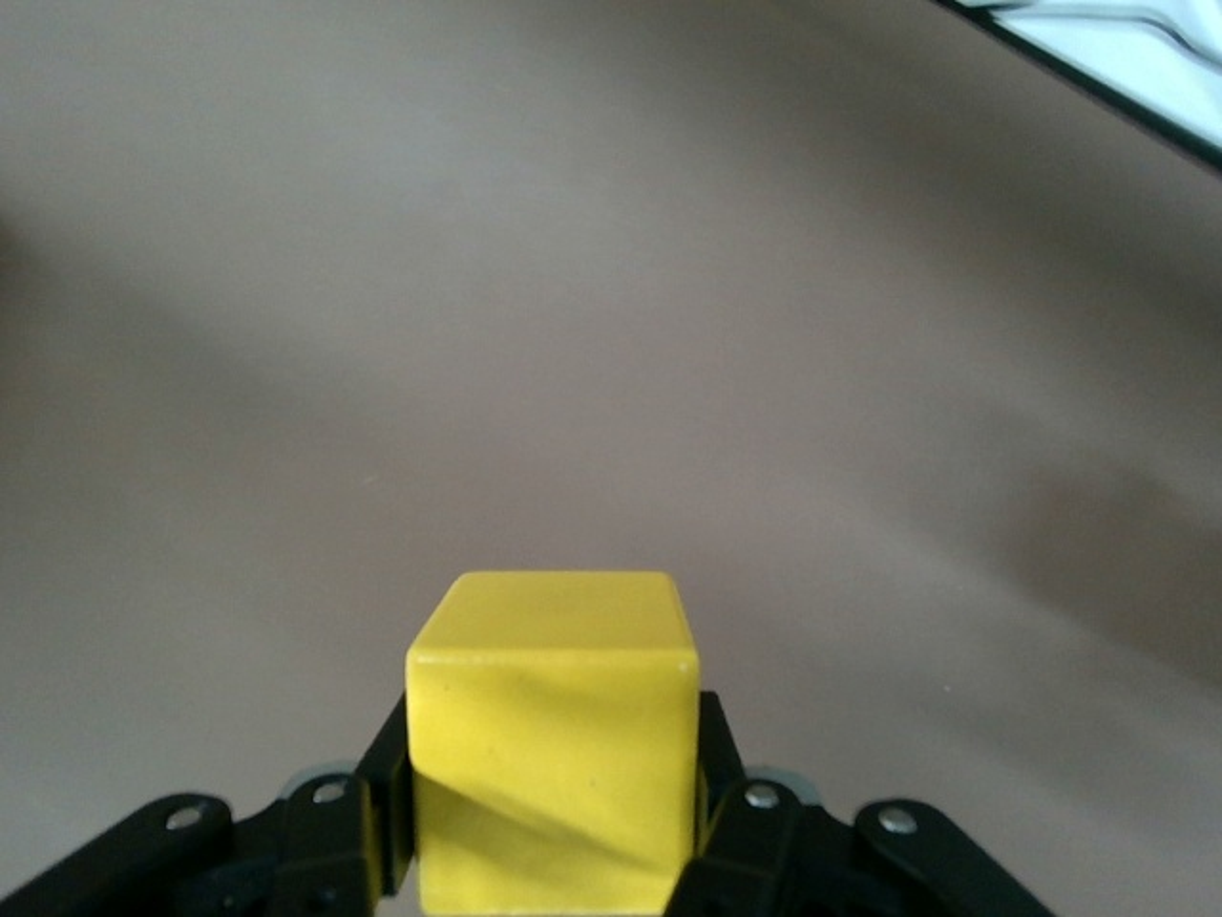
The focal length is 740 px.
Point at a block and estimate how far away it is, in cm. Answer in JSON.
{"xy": [554, 682], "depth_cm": 12.4}
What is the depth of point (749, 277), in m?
0.449
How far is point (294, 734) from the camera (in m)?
0.508
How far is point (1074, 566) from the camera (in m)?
0.459
